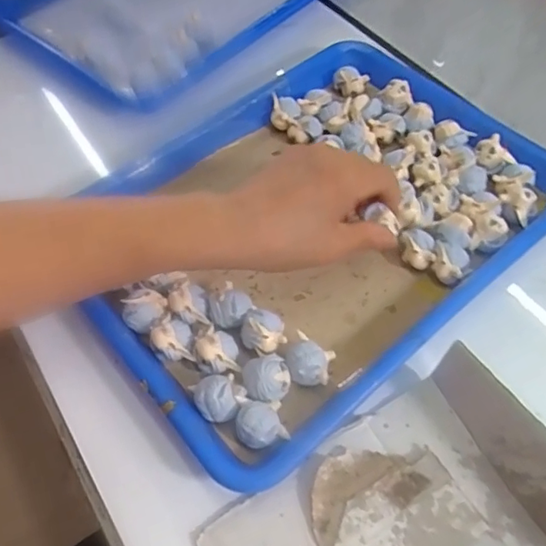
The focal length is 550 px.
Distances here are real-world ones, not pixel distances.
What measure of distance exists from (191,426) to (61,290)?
0.10 m

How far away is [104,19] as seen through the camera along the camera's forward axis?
544mm

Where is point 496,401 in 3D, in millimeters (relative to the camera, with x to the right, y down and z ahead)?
(121, 69, 298)

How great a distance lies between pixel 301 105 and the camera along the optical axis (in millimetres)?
463

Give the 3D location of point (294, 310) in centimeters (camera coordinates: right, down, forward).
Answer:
(1.4, 2.5, 37.2)

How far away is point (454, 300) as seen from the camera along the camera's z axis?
1.131ft

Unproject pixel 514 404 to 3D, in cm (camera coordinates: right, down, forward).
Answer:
(12.7, 6.9, 28.8)

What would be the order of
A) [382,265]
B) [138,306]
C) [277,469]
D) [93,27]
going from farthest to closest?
[93,27], [382,265], [138,306], [277,469]

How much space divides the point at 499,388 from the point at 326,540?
0.403 feet

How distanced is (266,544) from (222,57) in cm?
42.9

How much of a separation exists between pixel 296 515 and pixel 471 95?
39.0cm

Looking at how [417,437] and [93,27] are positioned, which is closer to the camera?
[417,437]

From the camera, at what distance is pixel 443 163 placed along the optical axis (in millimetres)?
423

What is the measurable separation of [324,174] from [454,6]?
38.0cm

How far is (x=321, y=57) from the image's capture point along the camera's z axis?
19.09 inches

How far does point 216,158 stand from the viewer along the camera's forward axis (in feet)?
1.48

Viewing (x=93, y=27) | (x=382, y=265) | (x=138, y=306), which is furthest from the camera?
(x=93, y=27)

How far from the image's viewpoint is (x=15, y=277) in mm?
290

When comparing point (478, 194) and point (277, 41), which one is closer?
point (478, 194)

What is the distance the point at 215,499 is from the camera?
308 mm

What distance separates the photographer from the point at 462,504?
0.976 feet

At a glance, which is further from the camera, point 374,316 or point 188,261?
point 374,316

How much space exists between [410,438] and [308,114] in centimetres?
27.5
